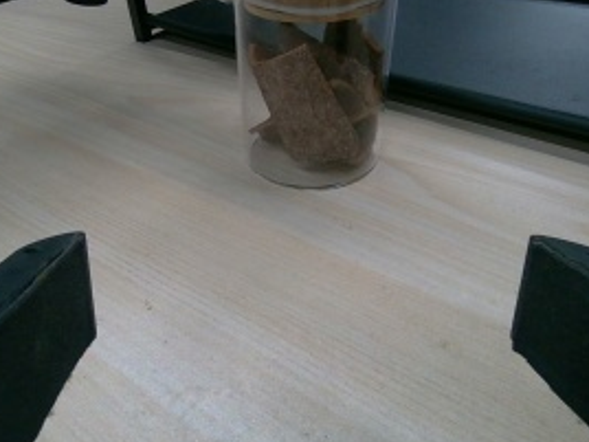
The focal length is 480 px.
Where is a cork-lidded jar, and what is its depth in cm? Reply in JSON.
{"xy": [313, 1], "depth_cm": 16.3}
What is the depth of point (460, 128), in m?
0.243
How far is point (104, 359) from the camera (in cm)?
14.9
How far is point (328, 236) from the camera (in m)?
0.187
